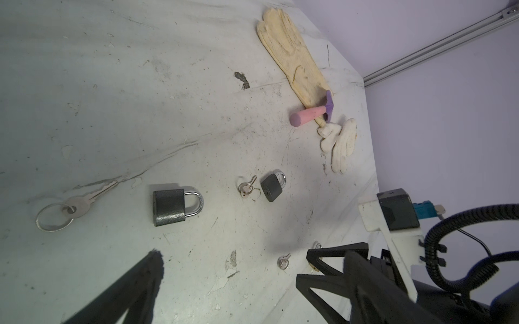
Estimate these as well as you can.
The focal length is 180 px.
In a camera coordinate system whose z axis points into the scene, would the larger padlock at (x=168, y=199) sit at a higher z than the square black metal padlock at (x=271, y=186)? no
Which side of the smaller silver key at (x=80, y=203), right or left from the camera's view, can a gripper come in from sideways with no risk of bumping the larger padlock at (x=168, y=199)? left
If a robot asked for the leftmost of the larger padlock at (x=168, y=199) and the square black metal padlock at (x=271, y=186) picked the larger padlock at (x=168, y=199), did it make a mistake? no
Does a push to the right in the image carry the smaller silver key at (x=80, y=203) toward or away from the square black metal padlock at (x=271, y=186)? toward
